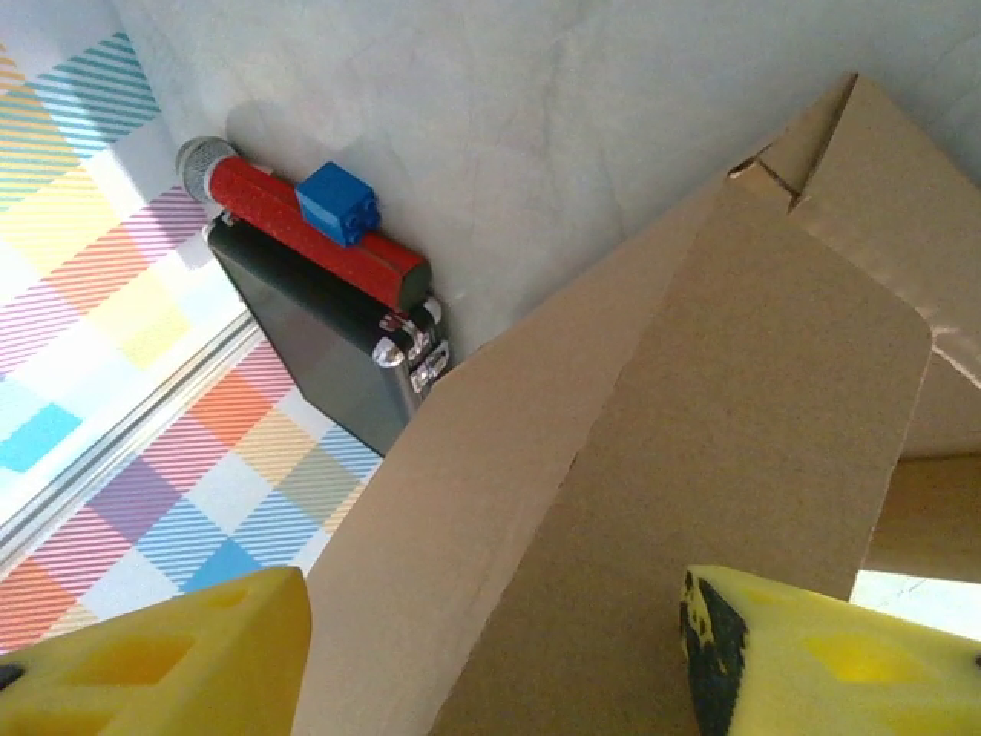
If this photo were flipped top-to-bottom, on which side would the small blue brick located at (339, 203) appear, right or left?
Answer:
left
Is the horizontal gap from the small blue brick located at (339, 203) to the left edge bigger than half the image width?
Answer:
no
